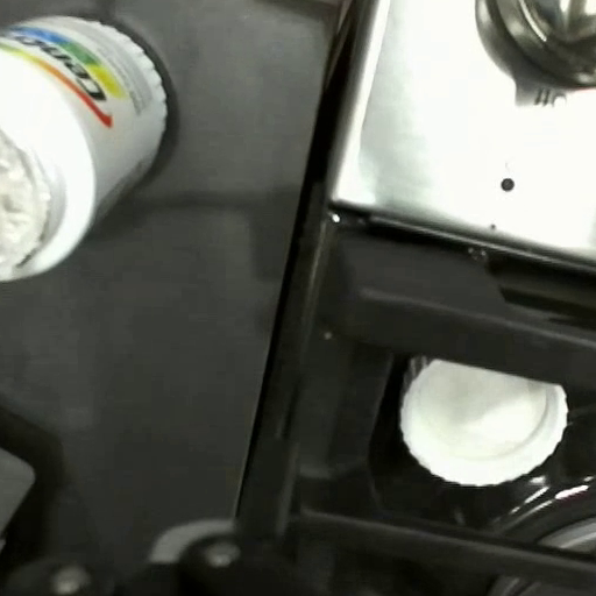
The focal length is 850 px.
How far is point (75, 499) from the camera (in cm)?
34.4
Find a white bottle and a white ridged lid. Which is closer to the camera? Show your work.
White bottle: at (101, 120), depth ≈ 20.5 cm
White ridged lid: at (483, 426), depth ≈ 25.9 cm
Compare the depths: 20.5 < 25.9
Closer to the camera: white bottle
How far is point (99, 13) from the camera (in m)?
0.260
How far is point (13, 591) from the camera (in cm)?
10.6
